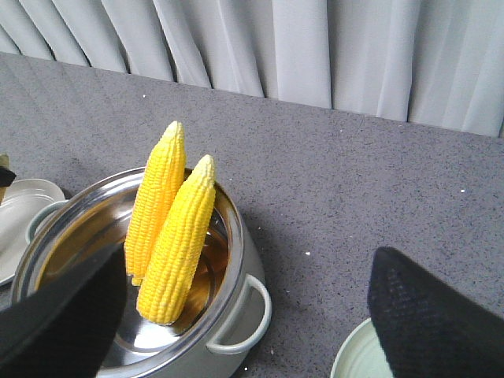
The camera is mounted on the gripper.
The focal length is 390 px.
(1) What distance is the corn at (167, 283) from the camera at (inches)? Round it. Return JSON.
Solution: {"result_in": 16}
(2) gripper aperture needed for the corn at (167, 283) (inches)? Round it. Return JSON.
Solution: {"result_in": 2}
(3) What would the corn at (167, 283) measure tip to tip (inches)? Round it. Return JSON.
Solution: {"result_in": 7}
